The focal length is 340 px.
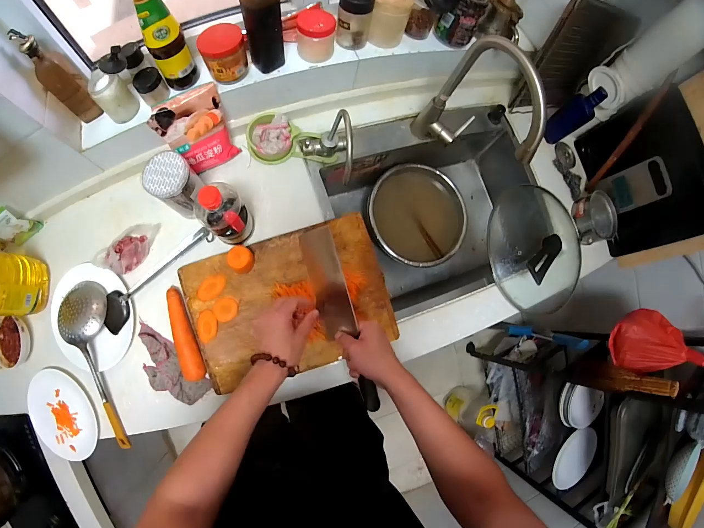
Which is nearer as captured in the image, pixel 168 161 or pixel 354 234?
pixel 168 161

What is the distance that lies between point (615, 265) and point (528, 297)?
2.161 feet

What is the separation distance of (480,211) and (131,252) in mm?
955

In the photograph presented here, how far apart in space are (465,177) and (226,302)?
2.715 feet

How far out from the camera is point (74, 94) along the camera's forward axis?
40.2 centimetres

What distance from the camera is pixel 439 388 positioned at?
60.05 inches

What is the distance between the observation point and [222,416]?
1.259 feet

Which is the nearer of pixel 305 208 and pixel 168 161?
pixel 168 161

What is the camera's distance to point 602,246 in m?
0.800

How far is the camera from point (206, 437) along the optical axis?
0.342 meters

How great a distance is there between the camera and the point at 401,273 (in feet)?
3.015

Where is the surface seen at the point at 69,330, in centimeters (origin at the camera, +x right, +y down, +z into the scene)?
(-59.5, 14.3, 52.6)

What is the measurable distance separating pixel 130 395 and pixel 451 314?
747 millimetres

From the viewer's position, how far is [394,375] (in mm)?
454

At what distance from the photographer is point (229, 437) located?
35.6 cm

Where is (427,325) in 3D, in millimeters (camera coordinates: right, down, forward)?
(167, 133, 722)

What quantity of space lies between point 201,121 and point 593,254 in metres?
1.034

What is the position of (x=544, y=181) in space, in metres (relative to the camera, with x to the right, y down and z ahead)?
(0.545, -0.226, 0.816)

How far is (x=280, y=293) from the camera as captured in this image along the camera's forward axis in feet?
2.087

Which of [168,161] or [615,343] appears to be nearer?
[168,161]

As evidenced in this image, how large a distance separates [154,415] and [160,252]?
0.367 meters
